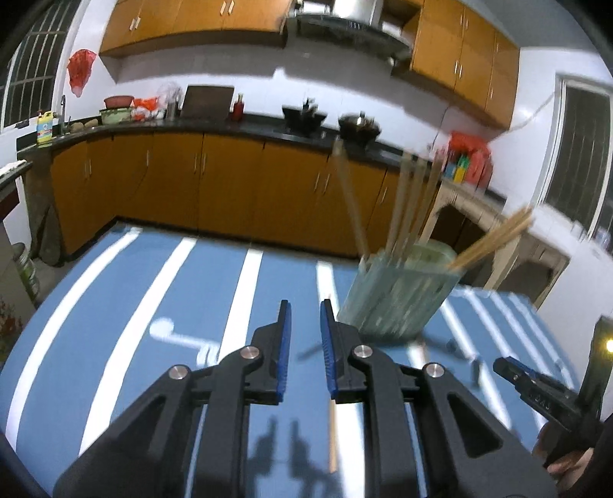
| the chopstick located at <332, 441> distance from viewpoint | 18.3 centimeters |
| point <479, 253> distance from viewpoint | 23.8 centimeters |
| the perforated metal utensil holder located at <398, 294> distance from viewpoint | 26.3 centimeters |
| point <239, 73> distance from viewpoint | 144.3 centimeters |
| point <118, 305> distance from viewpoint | 24.8 centimeters |
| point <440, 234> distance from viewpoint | 161.2 centimeters |
